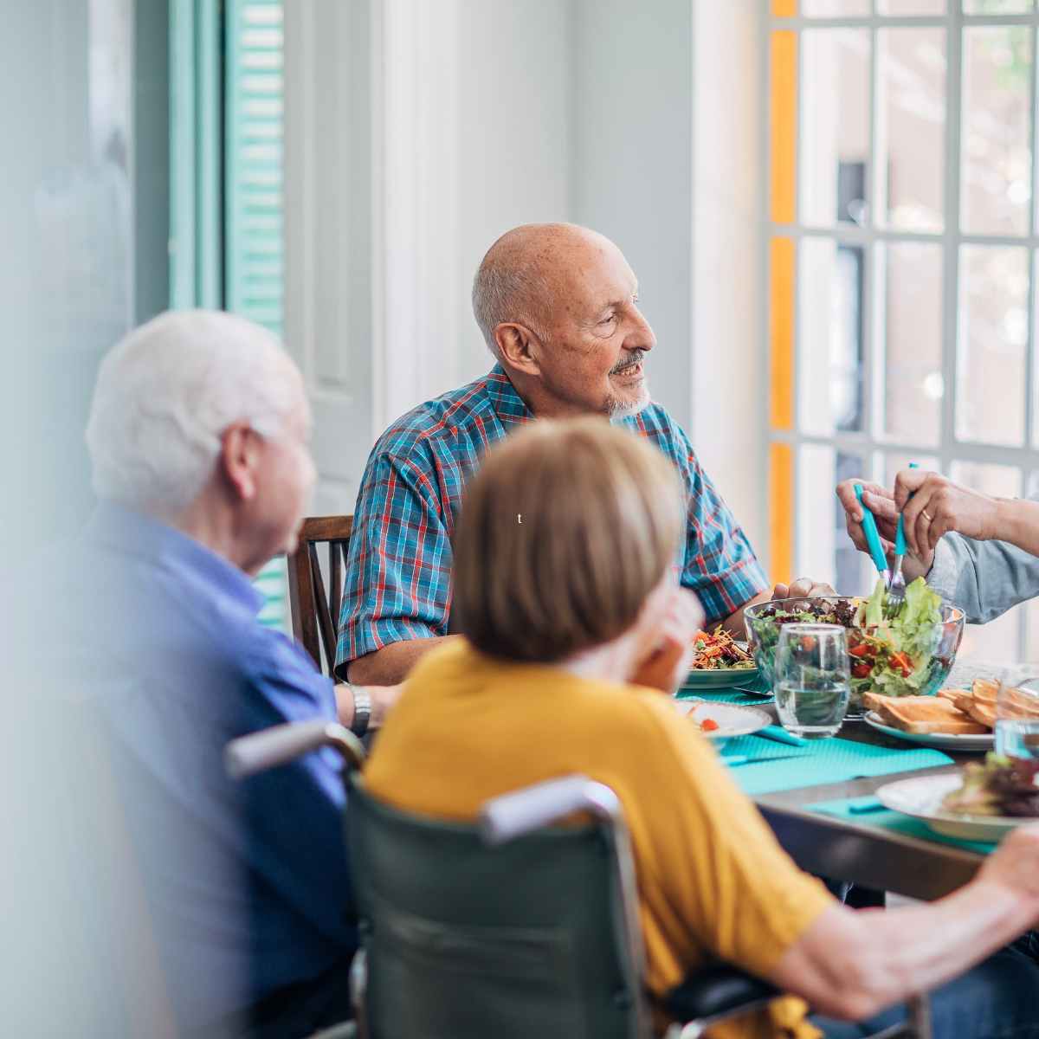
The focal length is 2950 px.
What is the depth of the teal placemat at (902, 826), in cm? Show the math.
Opposite edges: (818, 803), (996, 847)
Real size ≈ 19.1 cm
Size in pixels = √((996 - 818)² + (847 - 803)²) = 183 px
Depth = focal length × real size / size in pixels = 2950 × 19.1 / 183 = 307.9 cm
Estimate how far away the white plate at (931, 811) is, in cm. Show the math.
Opposite edges: (875, 793), (1031, 821)
Real size ≈ 16.4 cm
Size in pixels = √((1031 - 875)² + (821 - 793)²) = 158 px
Depth = focal length × real size / size in pixels = 2950 × 16.4 / 158 = 306.2 cm
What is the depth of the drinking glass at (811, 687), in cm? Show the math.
Opposite edges: (812, 623), (811, 738)
Real size ≈ 13.0 cm
Size in pixels = √((812 - 811)² + (738 - 623)²) = 115 px
Depth = focal length × real size / size in pixels = 2950 × 13.0 / 115 = 333.5 cm
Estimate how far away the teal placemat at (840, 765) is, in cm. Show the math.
Opposite edges: (738, 785), (940, 752)
Real size ≈ 22.7 cm
Size in pixels = √((940 - 738)² + (785 - 752)²) = 205 px
Depth = focal length × real size / size in pixels = 2950 × 22.7 / 205 = 326.7 cm
